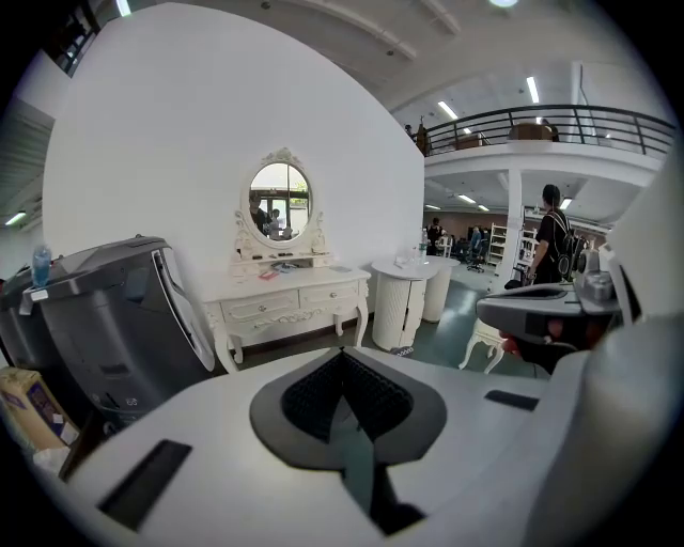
Estimate depth: the point at 384,158.
1.39 m

If I'm looking through this camera, how far away is the point at 264,244?
1.05 m

Which lies at a shorter distance from the camera: the point at 284,223 or the point at 383,248?
the point at 284,223

Estimate how far from the lens the point at 335,268 is.
1.16 m

